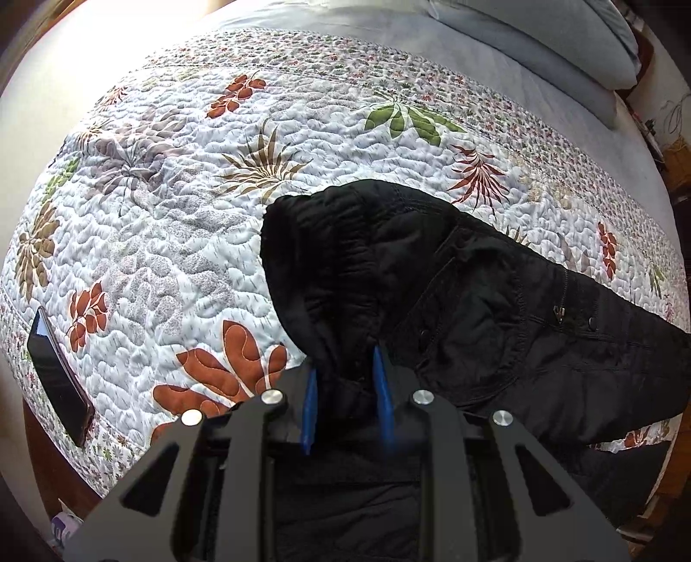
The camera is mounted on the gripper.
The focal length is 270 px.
Tell me the distance between the camera and pixel (334, 81). In cm, please. Round it. 29
Which one's nearer, pixel (502, 385) or pixel (272, 255)? pixel (272, 255)
Tell me the distance between the camera and pixel (173, 159). In cm, please. Round it. 23
